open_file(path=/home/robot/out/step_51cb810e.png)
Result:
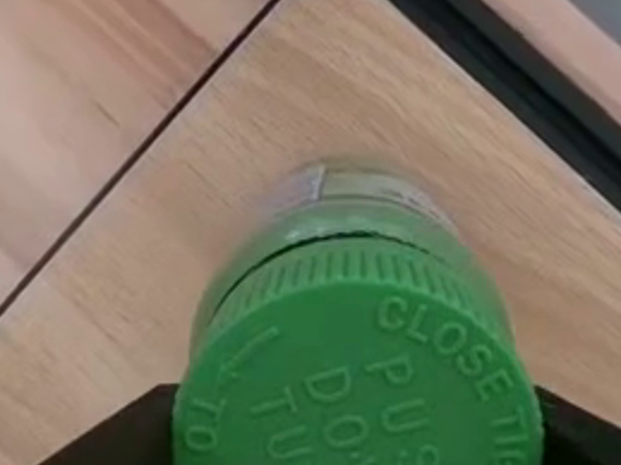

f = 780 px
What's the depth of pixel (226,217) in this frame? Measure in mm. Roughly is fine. 200 mm
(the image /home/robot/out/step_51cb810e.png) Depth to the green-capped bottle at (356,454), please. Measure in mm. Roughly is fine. 93 mm
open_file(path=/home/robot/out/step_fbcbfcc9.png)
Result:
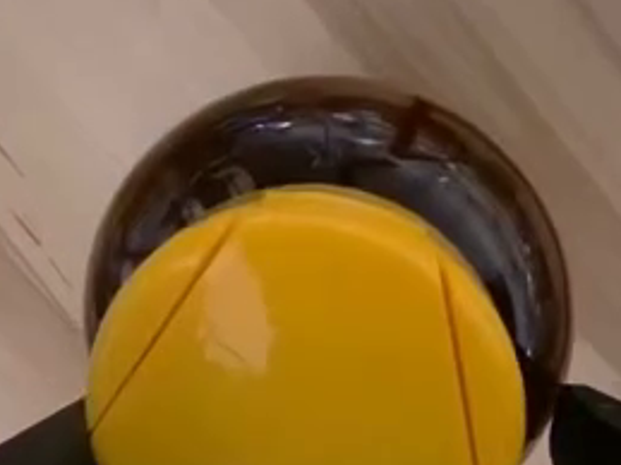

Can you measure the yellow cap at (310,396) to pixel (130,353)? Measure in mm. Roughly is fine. 19 mm
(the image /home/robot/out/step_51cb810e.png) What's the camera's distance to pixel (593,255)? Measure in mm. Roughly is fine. 190 mm
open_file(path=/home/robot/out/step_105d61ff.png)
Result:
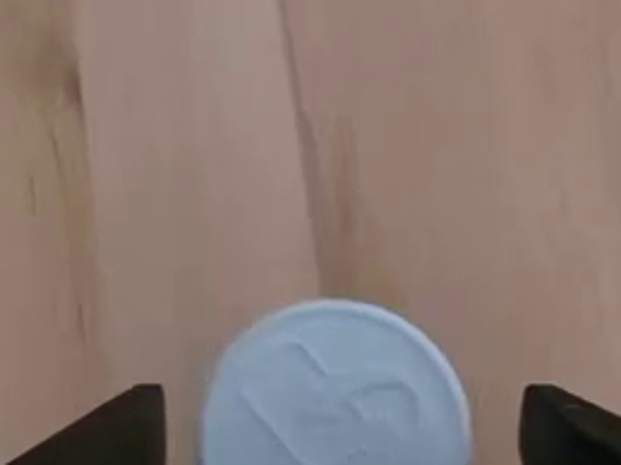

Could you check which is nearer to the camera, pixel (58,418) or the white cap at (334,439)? the white cap at (334,439)
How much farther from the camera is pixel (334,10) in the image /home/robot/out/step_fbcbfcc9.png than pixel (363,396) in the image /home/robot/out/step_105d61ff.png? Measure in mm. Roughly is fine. 112 mm
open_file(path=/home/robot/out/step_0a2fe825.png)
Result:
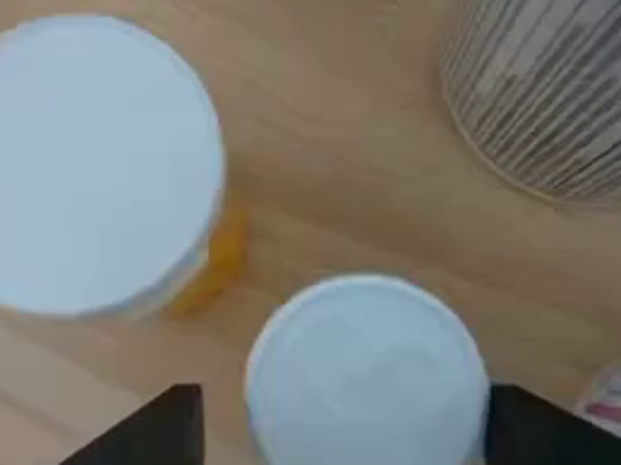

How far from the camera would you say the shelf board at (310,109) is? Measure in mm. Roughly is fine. 183 mm
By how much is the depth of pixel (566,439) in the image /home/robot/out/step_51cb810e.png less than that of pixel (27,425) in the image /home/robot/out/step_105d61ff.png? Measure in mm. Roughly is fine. 71 mm
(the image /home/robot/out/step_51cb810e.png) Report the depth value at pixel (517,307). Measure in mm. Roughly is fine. 191 mm
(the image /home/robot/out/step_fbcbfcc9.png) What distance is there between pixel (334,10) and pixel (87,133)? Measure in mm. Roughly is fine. 75 mm
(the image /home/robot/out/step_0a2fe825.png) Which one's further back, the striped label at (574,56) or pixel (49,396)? pixel (49,396)
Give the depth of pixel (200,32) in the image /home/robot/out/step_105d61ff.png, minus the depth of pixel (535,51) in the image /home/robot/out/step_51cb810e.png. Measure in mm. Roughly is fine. -39 mm
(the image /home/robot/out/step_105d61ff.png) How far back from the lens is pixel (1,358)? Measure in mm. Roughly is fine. 161 mm
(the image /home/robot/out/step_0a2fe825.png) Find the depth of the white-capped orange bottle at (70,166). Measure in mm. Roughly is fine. 109 mm
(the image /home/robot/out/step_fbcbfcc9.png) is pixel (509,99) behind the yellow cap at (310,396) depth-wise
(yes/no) yes
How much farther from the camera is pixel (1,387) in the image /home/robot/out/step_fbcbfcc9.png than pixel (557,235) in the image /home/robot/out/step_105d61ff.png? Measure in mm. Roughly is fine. 71 mm
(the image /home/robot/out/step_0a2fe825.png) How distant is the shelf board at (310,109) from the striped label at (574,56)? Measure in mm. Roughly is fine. 79 mm
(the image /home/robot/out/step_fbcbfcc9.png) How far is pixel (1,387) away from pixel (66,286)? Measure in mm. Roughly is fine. 40 mm
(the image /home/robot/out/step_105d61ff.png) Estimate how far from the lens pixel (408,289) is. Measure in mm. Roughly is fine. 161 mm
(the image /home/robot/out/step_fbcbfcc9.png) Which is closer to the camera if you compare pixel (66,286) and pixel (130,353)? pixel (130,353)
